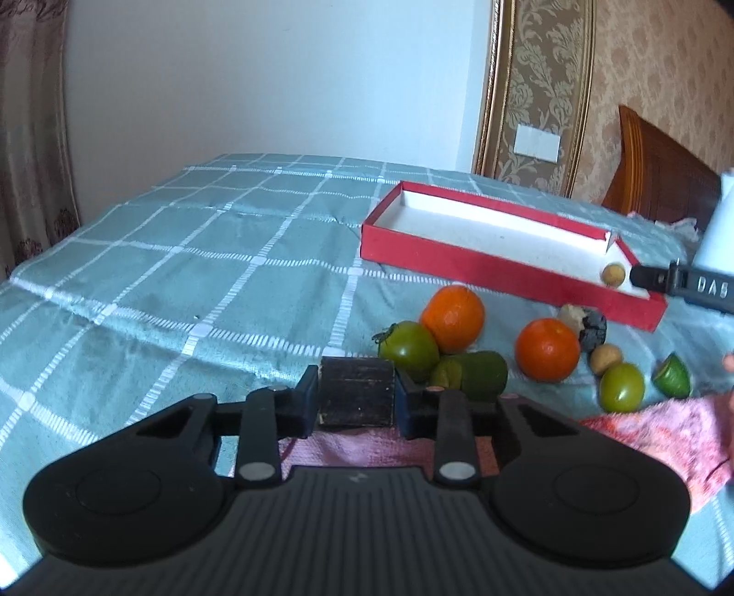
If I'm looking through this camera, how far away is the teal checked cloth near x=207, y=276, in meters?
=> about 0.26 m
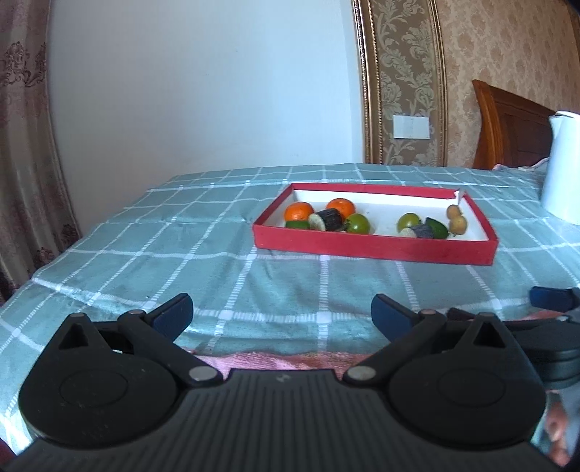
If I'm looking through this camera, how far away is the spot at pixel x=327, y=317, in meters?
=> about 0.22 m
